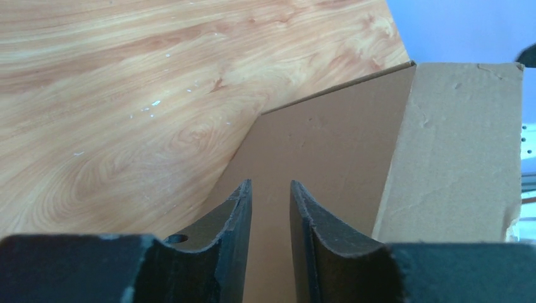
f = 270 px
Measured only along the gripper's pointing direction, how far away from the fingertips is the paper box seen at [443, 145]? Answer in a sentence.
Moving straight along its axis, the tool tip reaches the level of the paper box seen at [443, 145] after 2.0 cm.
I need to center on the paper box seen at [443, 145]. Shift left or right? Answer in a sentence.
With the gripper as reference, the paper box seen at [443, 145] sits to the right.
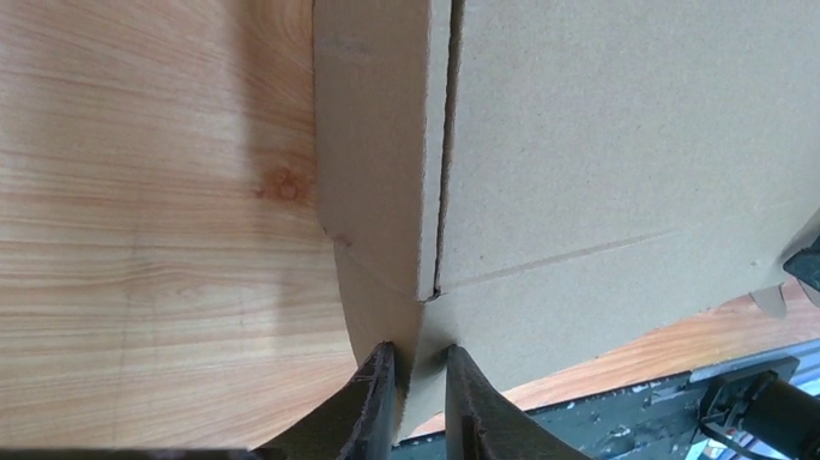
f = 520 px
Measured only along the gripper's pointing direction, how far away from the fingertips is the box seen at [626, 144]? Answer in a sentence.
Moving straight along its axis, the tool tip reaches the level of the box seen at [626, 144] after 4.2 cm.
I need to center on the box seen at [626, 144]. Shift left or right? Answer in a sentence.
With the gripper as reference, the box seen at [626, 144] sits to the right.
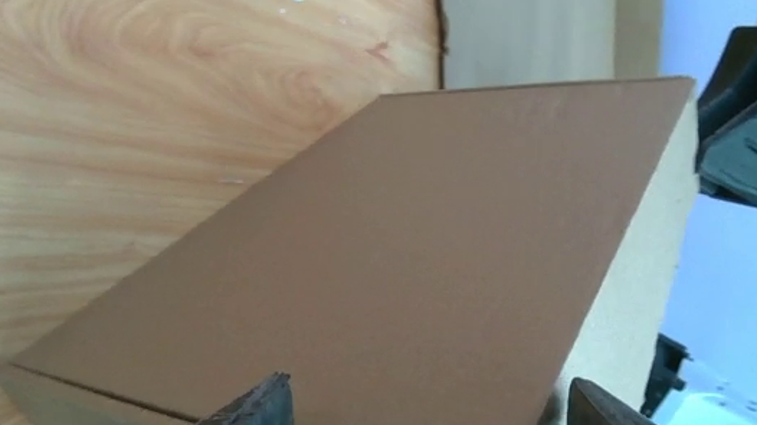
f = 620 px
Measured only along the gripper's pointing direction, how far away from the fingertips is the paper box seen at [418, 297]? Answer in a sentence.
Moving straight along its axis, the tool tip reaches the level of the paper box seen at [418, 297] after 3.8 cm.
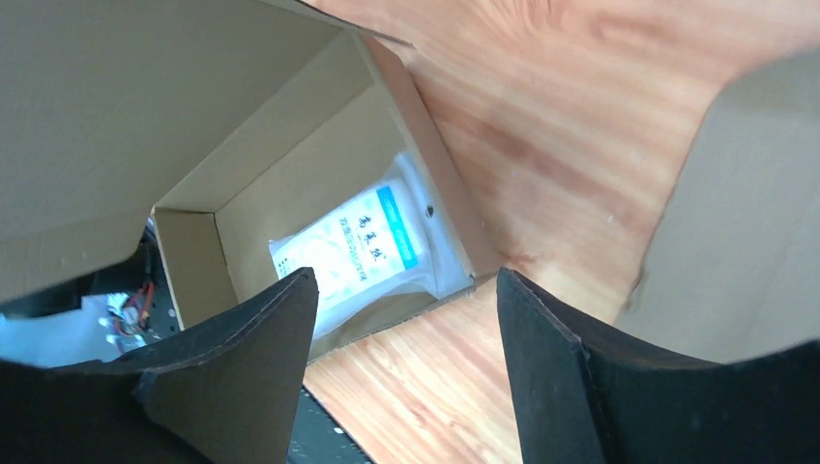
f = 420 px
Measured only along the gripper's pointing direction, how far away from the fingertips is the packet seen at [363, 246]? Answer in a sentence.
Moving straight along its axis, the tool tip reaches the level of the packet seen at [363, 246] after 9.3 cm.
